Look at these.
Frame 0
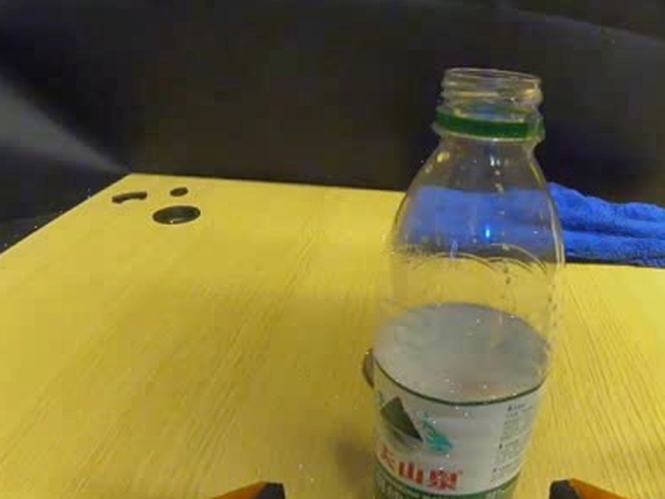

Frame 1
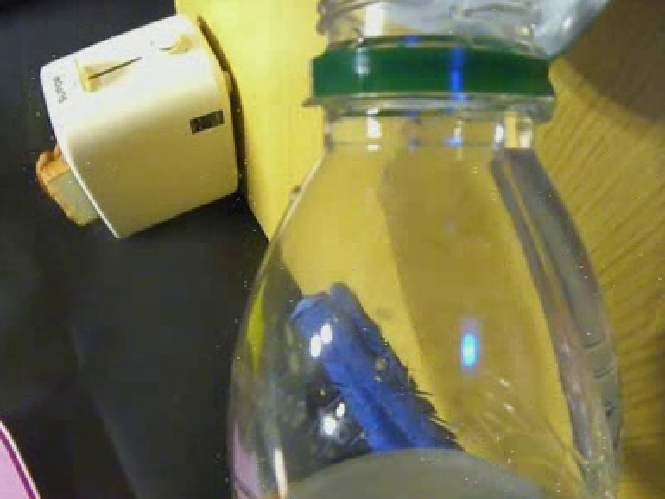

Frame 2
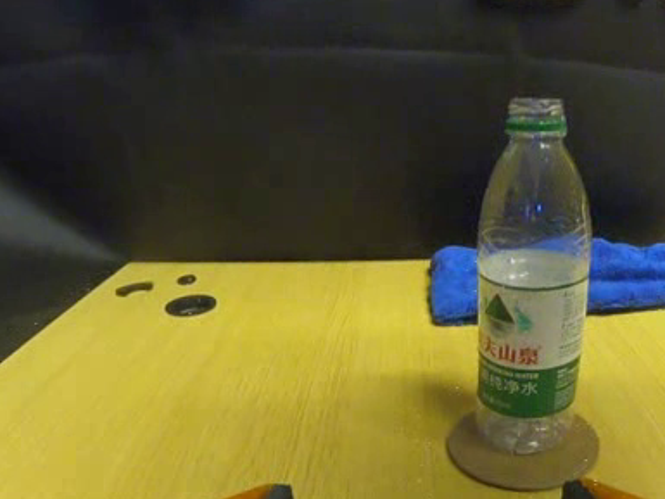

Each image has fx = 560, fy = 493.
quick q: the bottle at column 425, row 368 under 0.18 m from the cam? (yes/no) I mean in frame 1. Yes
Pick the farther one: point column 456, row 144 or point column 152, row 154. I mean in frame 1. Point column 152, row 154
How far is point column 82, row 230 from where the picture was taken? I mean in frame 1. 0.579 m
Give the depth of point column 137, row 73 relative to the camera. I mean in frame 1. 0.445 m
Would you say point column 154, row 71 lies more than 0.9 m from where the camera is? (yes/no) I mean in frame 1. No
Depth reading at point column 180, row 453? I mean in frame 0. 0.285 m
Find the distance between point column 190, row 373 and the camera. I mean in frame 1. 0.504 m
